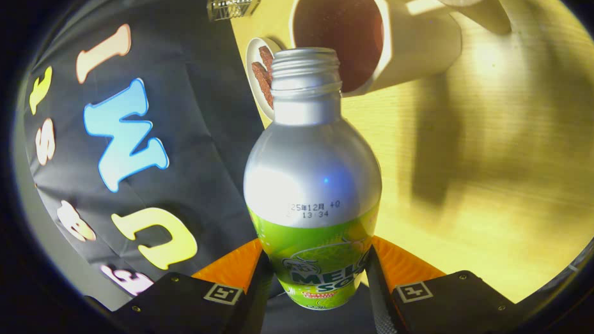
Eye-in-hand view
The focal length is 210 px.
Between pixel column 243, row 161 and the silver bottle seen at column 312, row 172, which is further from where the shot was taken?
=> pixel column 243, row 161
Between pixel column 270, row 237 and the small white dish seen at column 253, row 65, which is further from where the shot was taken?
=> the small white dish seen at column 253, row 65
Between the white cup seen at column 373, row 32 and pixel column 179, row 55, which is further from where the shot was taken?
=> pixel column 179, row 55
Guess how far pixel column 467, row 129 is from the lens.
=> ~14.8 centimeters
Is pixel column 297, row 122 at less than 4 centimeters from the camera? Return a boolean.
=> false
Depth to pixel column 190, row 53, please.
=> ~55.1 centimeters
